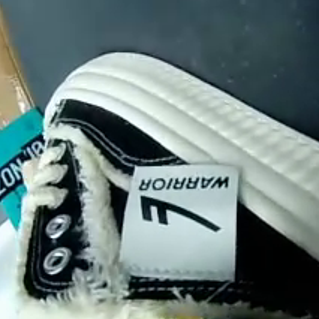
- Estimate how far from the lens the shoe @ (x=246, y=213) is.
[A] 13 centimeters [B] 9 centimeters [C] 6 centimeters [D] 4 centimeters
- B
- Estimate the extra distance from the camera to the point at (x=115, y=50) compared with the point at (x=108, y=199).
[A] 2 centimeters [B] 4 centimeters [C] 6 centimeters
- C
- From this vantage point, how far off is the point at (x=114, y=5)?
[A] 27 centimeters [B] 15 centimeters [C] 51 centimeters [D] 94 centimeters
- B
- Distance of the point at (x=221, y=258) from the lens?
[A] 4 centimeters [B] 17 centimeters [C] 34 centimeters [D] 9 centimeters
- D
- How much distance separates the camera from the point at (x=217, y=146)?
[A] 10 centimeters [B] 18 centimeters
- A
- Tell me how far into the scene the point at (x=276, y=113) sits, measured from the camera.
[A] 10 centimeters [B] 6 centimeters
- A
